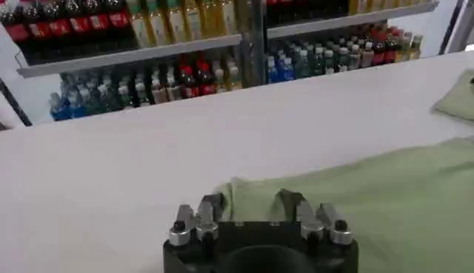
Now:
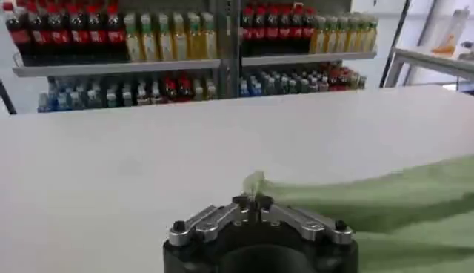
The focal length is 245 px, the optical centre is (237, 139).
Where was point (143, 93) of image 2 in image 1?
[157, 82]
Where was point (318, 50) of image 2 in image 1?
[360, 8]
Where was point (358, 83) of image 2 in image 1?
[411, 46]
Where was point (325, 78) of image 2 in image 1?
[369, 43]
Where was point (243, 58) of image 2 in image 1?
[268, 30]
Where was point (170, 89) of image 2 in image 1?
[187, 75]
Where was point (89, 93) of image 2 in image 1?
[99, 88]
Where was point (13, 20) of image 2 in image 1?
[7, 14]
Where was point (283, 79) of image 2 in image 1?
[317, 50]
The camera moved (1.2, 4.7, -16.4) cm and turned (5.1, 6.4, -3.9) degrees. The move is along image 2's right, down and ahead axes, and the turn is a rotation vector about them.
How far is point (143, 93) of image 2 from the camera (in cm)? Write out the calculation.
In image 1: (157, 82)
Lens distortion: small
Without the rotation = (157, 82) rotated by (-5.1, -6.4, 3.9) degrees = (131, 96)
Shift in x = 131 - 143 = -12 px
Pixels from centre = 131 - 237 = -106 px
Depth = (focal length · move right - pixels from centre · move ahead) / shift = (245 · 1.2 - (-106) · (-16.4)) / (-12) = (294 - 1738.4) / (-12) = -1444.4 / (-12) = 120.4 cm
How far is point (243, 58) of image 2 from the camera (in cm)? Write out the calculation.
In image 1: (268, 30)
Lens distortion: small
Without the rotation = (268, 30) rotated by (-5.1, -6.4, 3.9) degrees = (246, 57)
Shift in x = 246 - 243 = 3 px, too small to triangulate
Estimated depth ≈ 126.7 cm
